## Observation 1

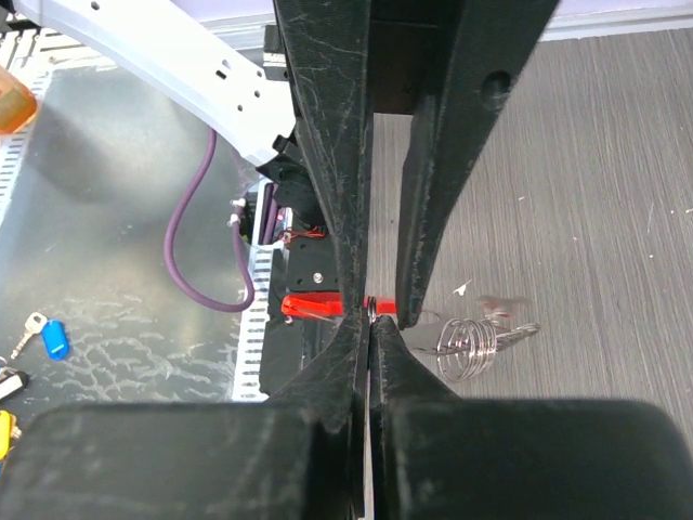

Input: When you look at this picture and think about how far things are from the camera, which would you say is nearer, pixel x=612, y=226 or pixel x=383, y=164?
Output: pixel x=612, y=226
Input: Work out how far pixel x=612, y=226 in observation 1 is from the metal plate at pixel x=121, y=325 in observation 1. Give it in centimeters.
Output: approximately 52.8 centimeters
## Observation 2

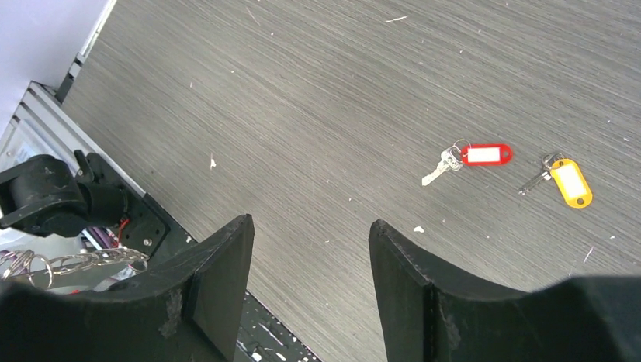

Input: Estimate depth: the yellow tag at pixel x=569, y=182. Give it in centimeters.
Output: approximately 31.8 centimeters
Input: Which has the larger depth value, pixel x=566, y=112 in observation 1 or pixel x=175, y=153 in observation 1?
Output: pixel x=175, y=153 in observation 1
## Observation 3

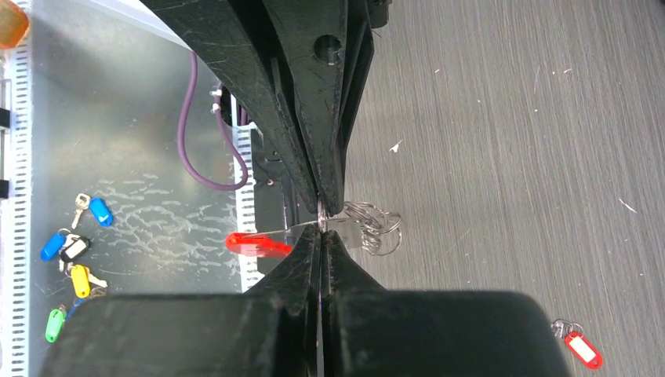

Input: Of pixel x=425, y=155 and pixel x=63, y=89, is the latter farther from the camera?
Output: yes
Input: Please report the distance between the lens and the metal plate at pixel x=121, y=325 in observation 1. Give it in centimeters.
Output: approximately 52.4 centimeters
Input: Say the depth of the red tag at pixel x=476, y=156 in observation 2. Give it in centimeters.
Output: approximately 34.7 centimeters
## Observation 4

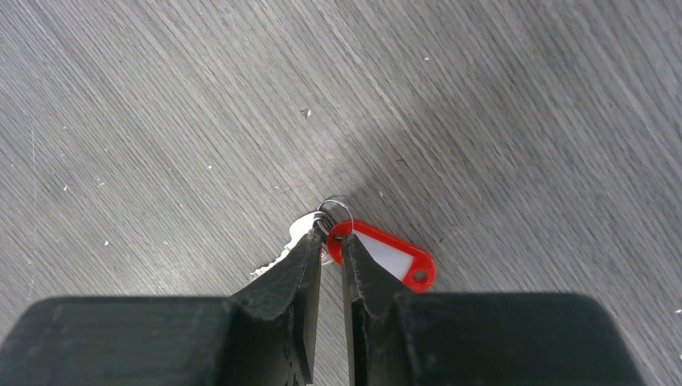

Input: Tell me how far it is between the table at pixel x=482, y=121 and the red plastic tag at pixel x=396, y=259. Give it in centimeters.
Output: approximately 6.5 centimeters
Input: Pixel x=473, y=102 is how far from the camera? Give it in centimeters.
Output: approximately 12.9 centimeters
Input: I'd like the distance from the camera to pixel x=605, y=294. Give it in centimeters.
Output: approximately 13.7 centimeters
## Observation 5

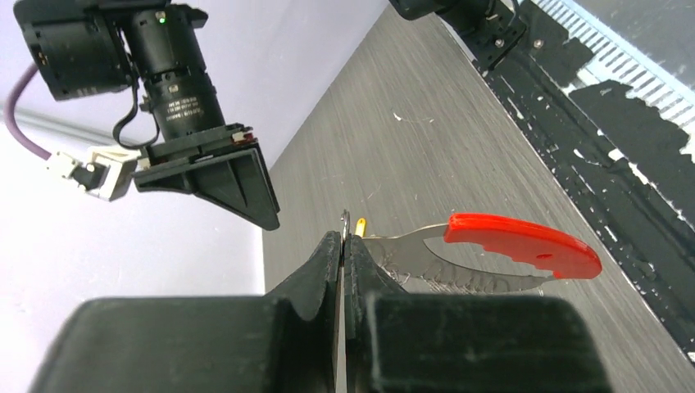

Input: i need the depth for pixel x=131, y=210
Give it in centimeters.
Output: approximately 86.3 centimeters
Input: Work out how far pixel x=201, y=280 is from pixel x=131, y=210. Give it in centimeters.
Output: approximately 24.5 centimeters
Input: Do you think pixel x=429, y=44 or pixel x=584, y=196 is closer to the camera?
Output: pixel x=584, y=196
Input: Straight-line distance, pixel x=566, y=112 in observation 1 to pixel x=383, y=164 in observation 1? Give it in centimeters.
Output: approximately 21.7 centimeters
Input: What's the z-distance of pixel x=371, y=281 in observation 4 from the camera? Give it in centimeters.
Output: approximately 9.0 centimeters
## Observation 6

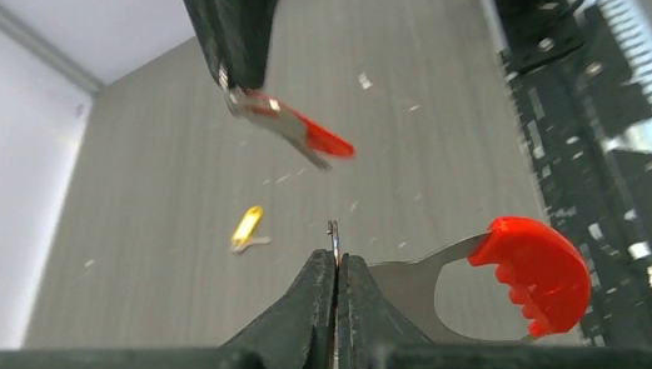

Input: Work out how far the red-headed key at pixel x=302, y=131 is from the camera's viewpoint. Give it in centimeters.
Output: approximately 17.8 centimeters
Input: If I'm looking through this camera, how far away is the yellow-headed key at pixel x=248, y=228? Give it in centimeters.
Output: approximately 61.6 centimeters
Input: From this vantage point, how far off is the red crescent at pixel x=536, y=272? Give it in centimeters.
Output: approximately 16.4 centimeters
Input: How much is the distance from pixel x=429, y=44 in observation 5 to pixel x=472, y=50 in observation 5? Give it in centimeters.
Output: approximately 11.8 centimeters
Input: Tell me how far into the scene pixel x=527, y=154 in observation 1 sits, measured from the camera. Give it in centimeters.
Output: approximately 50.7 centimeters
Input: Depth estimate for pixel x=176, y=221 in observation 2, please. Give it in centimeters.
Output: approximately 46.9 centimeters
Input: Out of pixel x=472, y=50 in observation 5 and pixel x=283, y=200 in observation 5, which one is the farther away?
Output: pixel x=283, y=200 in observation 5
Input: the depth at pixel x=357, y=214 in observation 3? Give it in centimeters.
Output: approximately 45.6 centimeters
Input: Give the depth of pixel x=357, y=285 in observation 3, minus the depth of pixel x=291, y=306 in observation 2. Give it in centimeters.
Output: -31.9 centimeters
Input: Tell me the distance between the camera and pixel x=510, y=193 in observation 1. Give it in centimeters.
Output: approximately 49.4 centimeters
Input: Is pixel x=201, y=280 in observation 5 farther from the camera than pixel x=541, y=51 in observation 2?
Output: yes
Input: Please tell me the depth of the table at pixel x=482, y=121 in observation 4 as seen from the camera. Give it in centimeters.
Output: approximately 13.0 centimeters
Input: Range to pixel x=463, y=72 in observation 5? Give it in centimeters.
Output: approximately 53.1 centimeters
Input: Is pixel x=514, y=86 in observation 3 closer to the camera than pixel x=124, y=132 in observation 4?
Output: no
